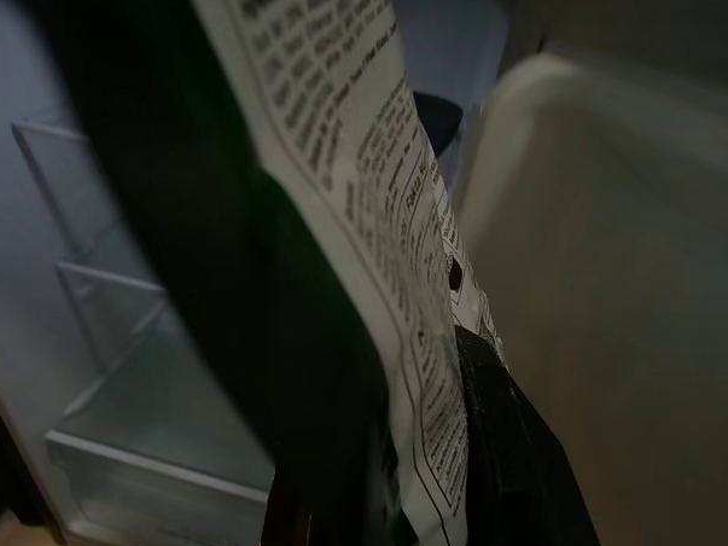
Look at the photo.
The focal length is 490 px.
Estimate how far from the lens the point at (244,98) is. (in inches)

1.7

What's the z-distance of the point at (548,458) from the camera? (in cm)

6.5

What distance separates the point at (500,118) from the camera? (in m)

0.174

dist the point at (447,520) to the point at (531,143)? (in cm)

15.3

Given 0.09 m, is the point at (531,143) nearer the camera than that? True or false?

False

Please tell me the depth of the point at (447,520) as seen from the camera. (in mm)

64

